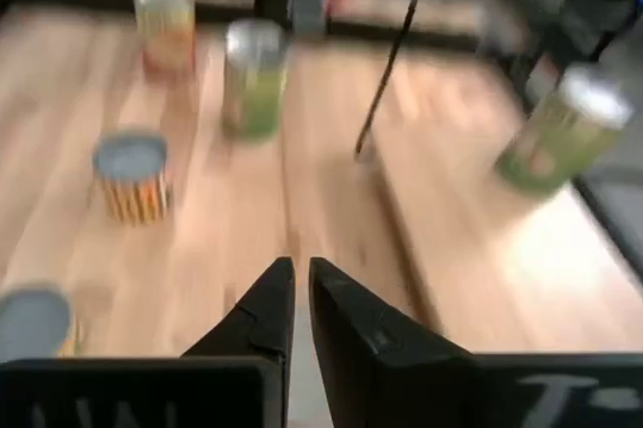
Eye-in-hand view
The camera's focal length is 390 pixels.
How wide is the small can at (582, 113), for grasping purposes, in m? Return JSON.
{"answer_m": 0.065}
